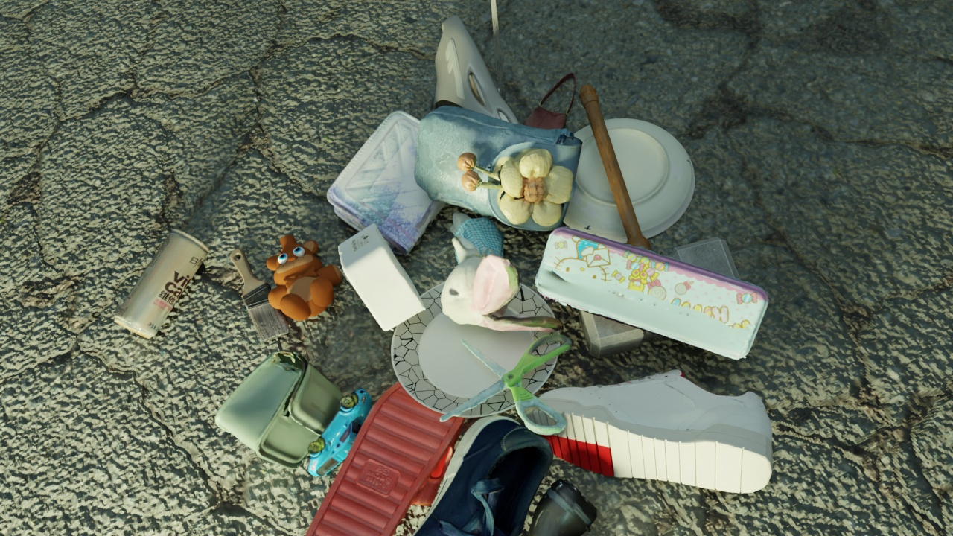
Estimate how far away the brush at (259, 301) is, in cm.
86.8
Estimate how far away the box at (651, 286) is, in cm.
66.9
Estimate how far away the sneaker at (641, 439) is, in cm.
69.5
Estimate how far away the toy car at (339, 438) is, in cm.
74.9
